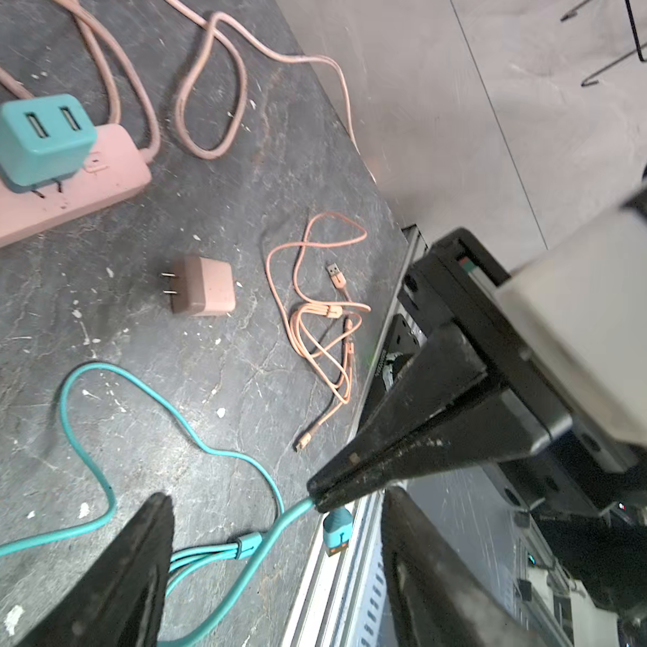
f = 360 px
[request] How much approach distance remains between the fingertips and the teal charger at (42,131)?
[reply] About 13.5 cm, forward only.
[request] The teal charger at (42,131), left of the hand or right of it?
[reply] I'm going with left.
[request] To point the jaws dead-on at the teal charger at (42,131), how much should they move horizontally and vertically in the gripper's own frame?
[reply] You'd move 11.6 cm left and 8.1 cm up.
